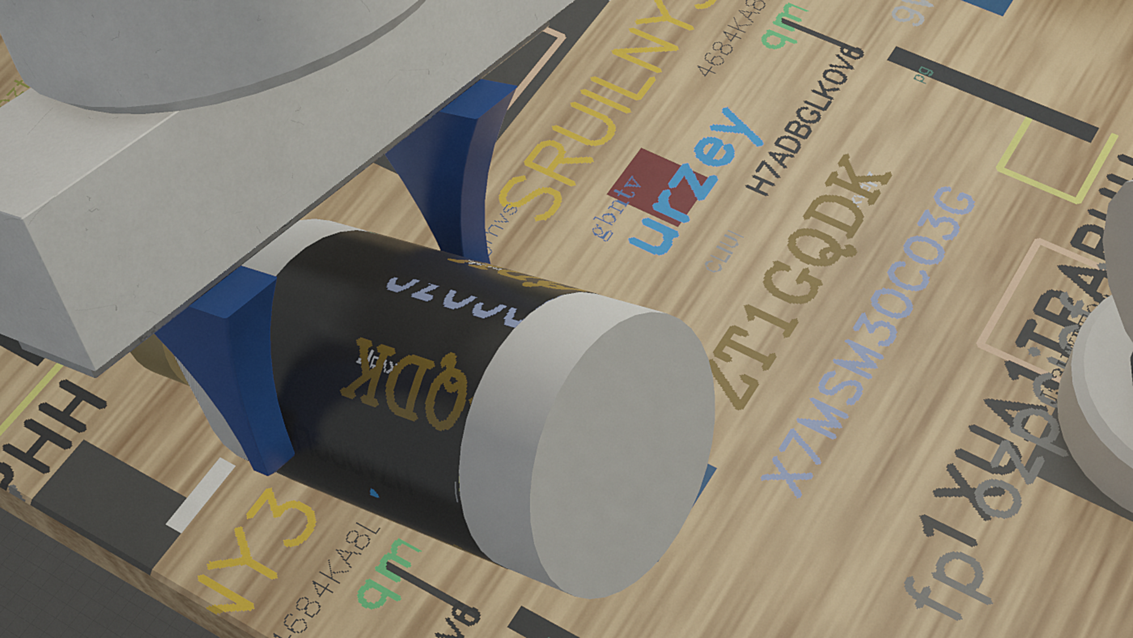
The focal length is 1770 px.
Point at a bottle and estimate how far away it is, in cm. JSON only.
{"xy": [481, 404], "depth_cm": 27.8}
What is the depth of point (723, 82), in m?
0.829
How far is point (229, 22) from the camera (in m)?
0.244
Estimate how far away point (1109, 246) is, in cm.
64.6
